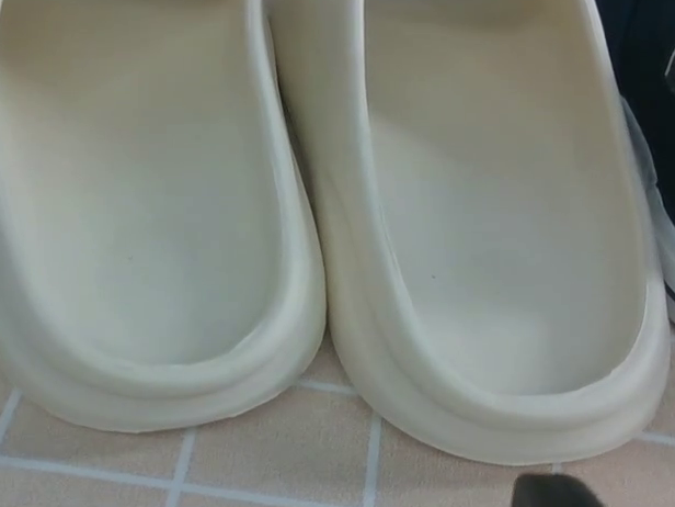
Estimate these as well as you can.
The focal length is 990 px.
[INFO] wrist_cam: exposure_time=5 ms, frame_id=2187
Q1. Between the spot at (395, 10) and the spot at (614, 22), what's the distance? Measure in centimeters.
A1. 8.1

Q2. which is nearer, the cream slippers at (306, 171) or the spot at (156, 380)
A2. spot at (156, 380)

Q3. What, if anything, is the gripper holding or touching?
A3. The gripper does not appear to be holding or touching anything.

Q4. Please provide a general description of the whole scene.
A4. A pair of cream slippers sits side by side on a pinkish-beige surface marked with a grid of white lines. A dark area is visible at the upper right, and a small dark tip, probably part of the gripper, protrudes at the bottom edge.

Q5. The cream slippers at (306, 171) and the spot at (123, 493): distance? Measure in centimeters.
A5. 12.2

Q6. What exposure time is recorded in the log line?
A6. 5 ms

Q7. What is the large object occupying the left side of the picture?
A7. A cream slipper.

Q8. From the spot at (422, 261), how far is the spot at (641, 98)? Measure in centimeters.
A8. 9.7

